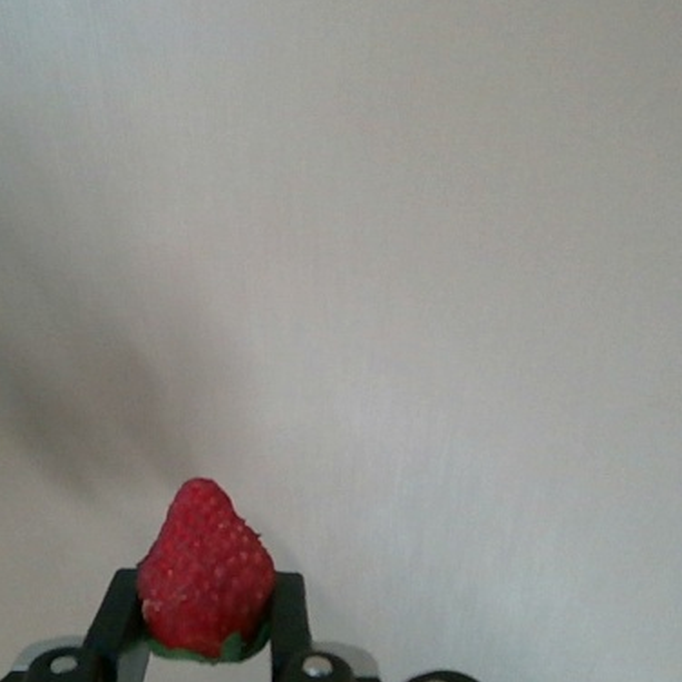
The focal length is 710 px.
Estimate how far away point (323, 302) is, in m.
0.21
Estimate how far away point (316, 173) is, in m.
0.20
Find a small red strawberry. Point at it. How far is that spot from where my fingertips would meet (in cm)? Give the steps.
Where the fingertips would meet: pixel (208, 639), depth ≈ 16.4 cm
Small red strawberry: pixel (207, 570), depth ≈ 14.0 cm
Forward = object depth - fingertip depth = 14.0 - 16.4 = -2.4 cm
Right of the fingertips ≈ 0.1 cm
Down from the fingertips ≈ -2.3 cm
Straight-line distance = sqrt(forward^2 + right^2 + down^2) = sqrt((-2.4)^2 + 0.1^2 + (-2.3)^2) = 3.3 cm
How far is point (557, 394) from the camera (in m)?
0.22
